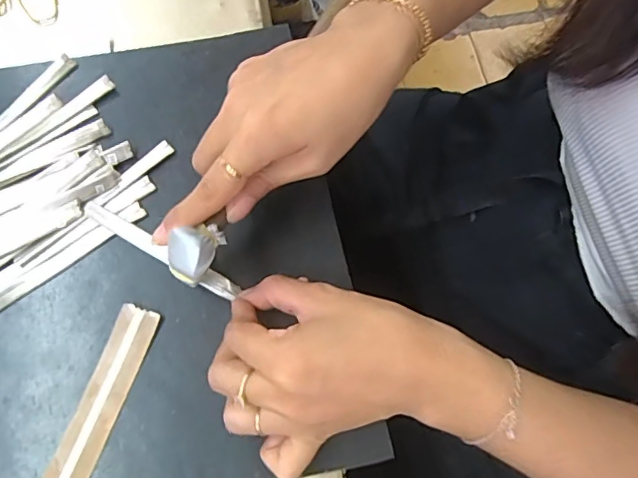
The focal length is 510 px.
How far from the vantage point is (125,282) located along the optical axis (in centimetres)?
32.0

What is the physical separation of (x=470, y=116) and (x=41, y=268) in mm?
358

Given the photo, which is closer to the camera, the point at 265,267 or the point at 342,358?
the point at 342,358

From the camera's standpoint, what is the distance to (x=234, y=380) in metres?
0.274

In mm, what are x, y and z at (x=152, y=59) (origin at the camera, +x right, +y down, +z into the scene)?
(-123, -132, 359)

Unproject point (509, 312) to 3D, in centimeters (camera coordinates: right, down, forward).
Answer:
(13.5, 5.2, 38.5)

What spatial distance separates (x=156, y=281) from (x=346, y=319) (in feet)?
0.422

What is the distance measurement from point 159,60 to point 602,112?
28.2 centimetres

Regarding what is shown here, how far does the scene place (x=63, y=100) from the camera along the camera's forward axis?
1.119ft

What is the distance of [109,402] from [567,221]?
1.062 ft

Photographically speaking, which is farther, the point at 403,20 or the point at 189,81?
the point at 189,81

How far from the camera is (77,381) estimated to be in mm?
303

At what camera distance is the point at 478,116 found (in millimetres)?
444

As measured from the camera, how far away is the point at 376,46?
0.875 ft

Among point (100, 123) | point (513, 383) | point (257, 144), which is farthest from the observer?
point (100, 123)

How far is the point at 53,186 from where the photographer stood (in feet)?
1.050

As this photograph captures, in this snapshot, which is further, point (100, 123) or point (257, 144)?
point (100, 123)

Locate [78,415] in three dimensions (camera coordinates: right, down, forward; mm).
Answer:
(-142, 103, 299)

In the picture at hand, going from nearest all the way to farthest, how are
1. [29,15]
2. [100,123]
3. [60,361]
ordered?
[60,361], [100,123], [29,15]

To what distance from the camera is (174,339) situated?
1.037ft

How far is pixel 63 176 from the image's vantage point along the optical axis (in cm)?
32.2

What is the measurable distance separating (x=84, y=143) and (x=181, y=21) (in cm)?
14.0

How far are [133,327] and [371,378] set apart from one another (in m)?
0.148
